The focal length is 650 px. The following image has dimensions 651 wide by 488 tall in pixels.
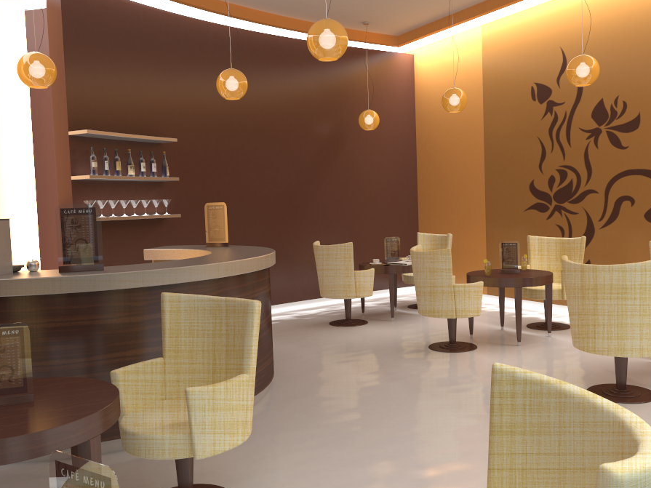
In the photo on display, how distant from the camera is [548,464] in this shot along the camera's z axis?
1.58 metres

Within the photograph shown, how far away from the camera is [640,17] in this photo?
6.87 meters

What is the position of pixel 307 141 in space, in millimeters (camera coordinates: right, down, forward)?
(-258, -1463, 9209)

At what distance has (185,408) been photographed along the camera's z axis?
325 centimetres

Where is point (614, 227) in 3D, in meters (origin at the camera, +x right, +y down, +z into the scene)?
(3.30, -0.19, 7.30)

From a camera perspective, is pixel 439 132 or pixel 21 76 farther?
pixel 439 132

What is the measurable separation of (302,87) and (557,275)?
4.32 meters

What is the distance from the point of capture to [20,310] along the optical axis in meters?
3.76

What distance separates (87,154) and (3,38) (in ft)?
4.80

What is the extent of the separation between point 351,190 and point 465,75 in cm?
234

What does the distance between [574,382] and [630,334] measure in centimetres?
86

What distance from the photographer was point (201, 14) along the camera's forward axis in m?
8.08

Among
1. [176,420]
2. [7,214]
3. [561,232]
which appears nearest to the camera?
[176,420]

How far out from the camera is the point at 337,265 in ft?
24.6

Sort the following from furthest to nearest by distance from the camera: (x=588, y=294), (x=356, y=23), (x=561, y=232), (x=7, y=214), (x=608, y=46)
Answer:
(x=356, y=23)
(x=561, y=232)
(x=608, y=46)
(x=7, y=214)
(x=588, y=294)

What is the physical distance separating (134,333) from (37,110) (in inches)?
184

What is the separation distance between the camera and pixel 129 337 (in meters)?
3.93

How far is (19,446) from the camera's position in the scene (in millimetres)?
2307

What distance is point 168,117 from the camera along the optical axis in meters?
7.66

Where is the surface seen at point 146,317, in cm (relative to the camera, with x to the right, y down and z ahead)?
(-110, 45, 398)

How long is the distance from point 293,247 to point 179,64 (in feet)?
9.48

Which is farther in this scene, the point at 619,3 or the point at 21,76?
the point at 619,3

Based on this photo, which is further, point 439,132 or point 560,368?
point 439,132
